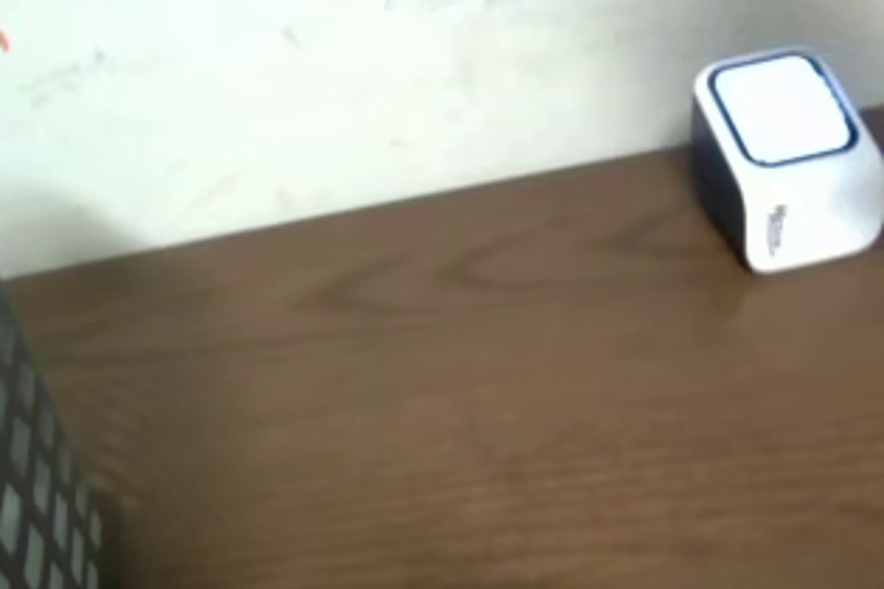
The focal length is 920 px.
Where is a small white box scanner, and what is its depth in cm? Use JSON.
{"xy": [787, 161], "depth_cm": 53.2}
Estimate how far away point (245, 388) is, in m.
0.553
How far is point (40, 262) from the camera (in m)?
0.675
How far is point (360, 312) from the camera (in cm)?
58.8
